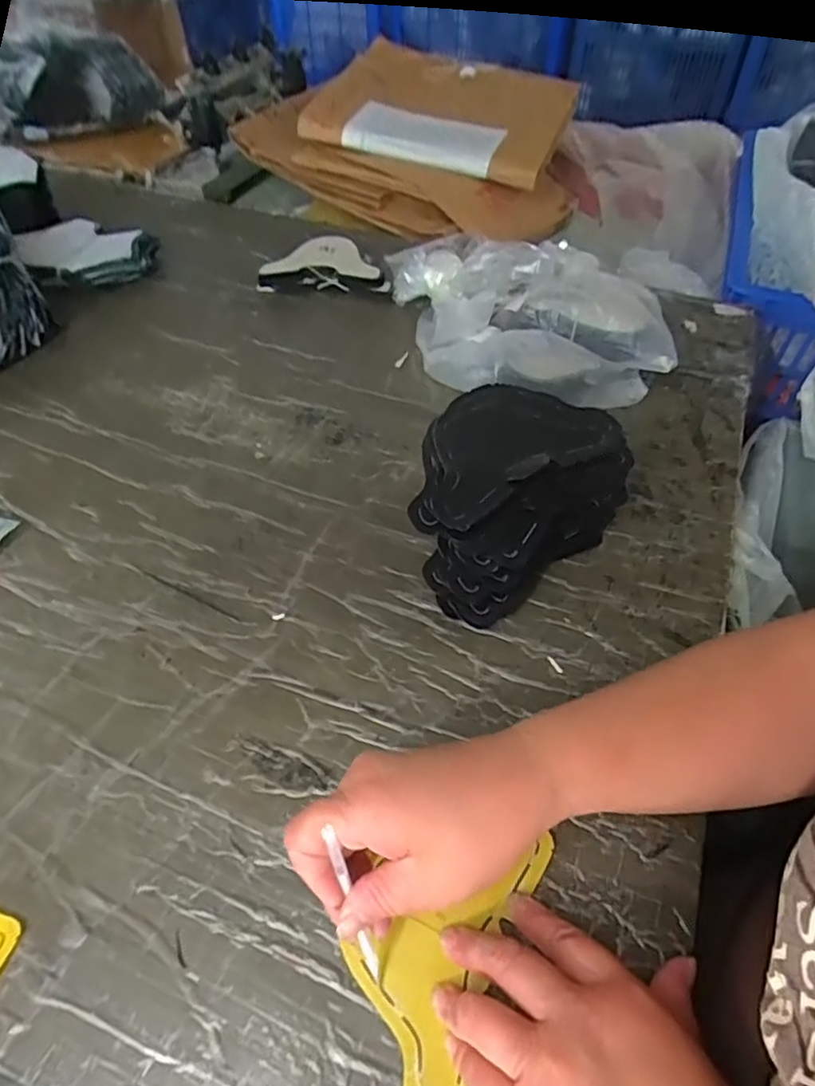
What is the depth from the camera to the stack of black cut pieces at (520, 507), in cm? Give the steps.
Edge pixels: (487, 385), (487, 629)
Real size parallel to the image plane ≈ 18.1 cm
Size in the image = 629 - 385 = 244 px
Focal length ≈ 620 px
Distance = focal length × real size / size in the image = 620 × 18.1 / 244 = 46.0 cm
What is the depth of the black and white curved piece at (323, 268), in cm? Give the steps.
Edge pixels: (258, 280), (390, 282)
Real size parallel to the image plane ≈ 15.6 cm
Size in the image = √((390 - 258)² + (282 - 280)²) = 132 px
Distance = focal length × real size / size in the image = 620 × 15.6 / 132 = 73.3 cm
